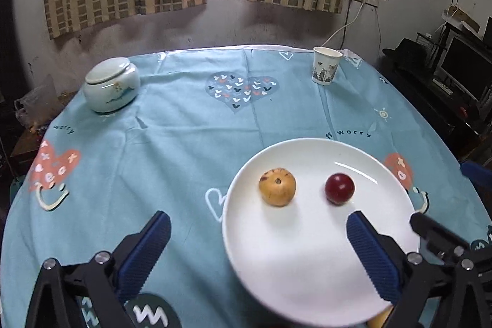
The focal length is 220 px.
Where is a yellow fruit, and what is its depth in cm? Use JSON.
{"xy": [277, 186], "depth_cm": 25.3}
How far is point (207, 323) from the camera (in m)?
0.17
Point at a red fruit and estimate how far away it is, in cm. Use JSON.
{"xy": [340, 188], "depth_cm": 25.3}
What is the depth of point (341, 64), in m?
0.60
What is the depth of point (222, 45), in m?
1.03
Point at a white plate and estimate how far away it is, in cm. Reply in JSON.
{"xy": [293, 279], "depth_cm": 20.5}
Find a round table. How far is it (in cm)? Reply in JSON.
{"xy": [173, 152], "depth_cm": 32.3}
